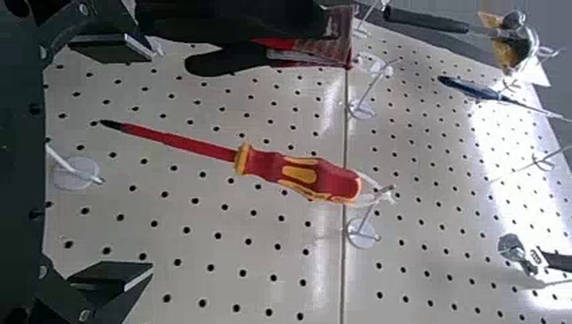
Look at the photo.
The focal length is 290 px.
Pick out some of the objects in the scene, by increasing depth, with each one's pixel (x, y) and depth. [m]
red yellow screwdriver: [317, 178]; 0.222 m
white plastic hook: [74, 173]; 0.264 m
black red glove: [231, 26]; 0.270 m
white plastic hook: [360, 232]; 0.316 m
white plastic hook: [360, 108]; 0.408 m
white plastic hook: [542, 51]; 0.484 m
white plastic hook: [359, 31]; 0.502 m

